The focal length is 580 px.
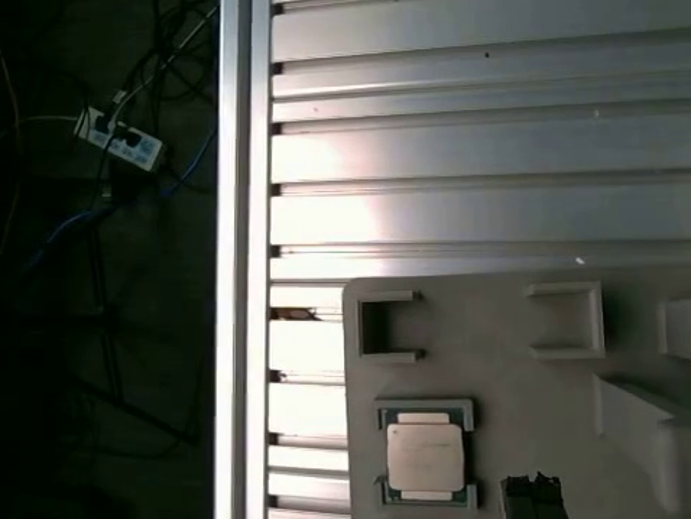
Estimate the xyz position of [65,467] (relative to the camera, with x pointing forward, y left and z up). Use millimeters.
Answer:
(1248, 627, -466)

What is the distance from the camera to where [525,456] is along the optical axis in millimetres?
316

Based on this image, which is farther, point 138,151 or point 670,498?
point 138,151

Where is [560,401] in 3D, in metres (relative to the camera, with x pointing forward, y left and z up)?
(0.315, -0.119, -0.079)

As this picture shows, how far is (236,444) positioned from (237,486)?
27mm

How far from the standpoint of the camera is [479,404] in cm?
32.4

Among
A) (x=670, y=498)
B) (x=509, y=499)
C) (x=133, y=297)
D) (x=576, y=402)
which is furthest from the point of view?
(x=133, y=297)

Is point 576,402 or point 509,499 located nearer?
point 509,499

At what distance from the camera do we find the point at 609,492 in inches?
12.05

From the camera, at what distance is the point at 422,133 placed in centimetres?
35.2

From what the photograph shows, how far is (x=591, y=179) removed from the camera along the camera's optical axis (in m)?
0.327

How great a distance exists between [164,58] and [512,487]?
131.4 centimetres

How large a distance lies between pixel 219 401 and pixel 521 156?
0.786 feet

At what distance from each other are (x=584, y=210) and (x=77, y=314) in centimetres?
120.8

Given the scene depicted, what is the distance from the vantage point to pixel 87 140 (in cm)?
129.6

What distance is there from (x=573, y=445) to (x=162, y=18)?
1.273 m

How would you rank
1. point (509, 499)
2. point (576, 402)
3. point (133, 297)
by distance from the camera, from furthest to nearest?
point (133, 297)
point (576, 402)
point (509, 499)

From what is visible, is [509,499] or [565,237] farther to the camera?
[565,237]

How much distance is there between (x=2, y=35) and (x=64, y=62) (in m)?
0.200

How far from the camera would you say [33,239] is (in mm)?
1314

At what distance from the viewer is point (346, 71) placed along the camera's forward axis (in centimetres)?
36.7

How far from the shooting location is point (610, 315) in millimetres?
314

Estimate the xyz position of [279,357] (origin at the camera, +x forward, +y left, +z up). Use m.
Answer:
(0.361, 0.042, -0.062)
